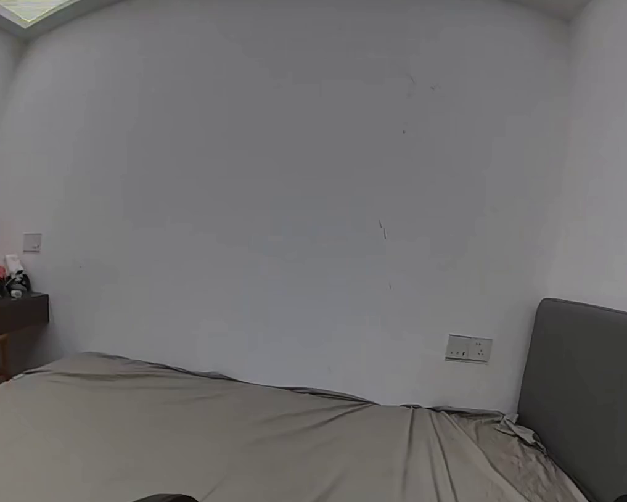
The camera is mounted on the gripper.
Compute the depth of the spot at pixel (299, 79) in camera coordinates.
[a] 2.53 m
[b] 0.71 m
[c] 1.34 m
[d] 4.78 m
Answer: c
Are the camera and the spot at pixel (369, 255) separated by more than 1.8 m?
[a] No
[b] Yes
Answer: a
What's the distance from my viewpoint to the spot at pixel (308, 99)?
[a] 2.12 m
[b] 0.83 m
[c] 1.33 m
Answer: c
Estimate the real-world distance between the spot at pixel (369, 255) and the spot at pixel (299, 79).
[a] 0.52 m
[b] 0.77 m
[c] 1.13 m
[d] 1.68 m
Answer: b
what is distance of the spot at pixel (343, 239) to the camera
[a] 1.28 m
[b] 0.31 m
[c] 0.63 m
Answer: a
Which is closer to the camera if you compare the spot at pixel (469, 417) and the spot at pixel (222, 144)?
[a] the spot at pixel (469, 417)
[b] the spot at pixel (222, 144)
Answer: a
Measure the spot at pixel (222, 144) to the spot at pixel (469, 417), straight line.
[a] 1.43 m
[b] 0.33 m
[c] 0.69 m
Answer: a
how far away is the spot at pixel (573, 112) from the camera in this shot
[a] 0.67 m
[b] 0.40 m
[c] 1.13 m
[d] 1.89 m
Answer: c
